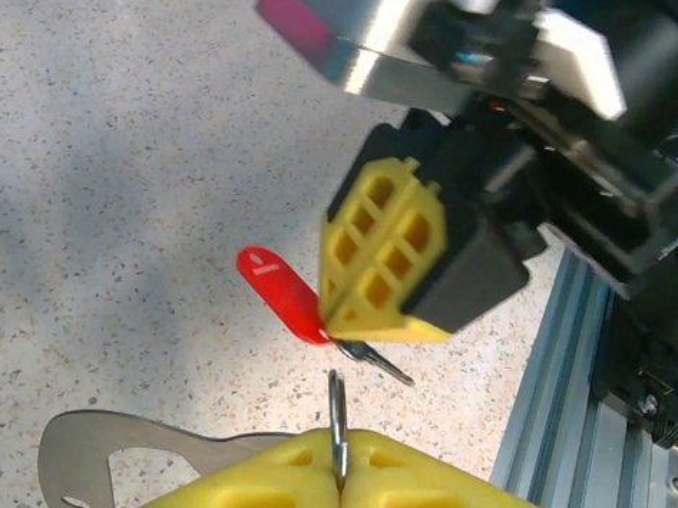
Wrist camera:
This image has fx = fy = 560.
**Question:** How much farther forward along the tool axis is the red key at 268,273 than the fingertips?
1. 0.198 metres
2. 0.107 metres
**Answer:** 2. 0.107 metres

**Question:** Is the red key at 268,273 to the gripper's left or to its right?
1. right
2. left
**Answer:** 2. left

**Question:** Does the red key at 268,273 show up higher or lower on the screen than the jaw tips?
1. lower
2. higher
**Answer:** 2. higher

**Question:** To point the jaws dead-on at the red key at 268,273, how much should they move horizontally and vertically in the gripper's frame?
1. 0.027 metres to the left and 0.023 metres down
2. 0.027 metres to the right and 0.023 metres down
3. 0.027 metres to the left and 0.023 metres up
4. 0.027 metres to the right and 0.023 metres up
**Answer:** 1. 0.027 metres to the left and 0.023 metres down

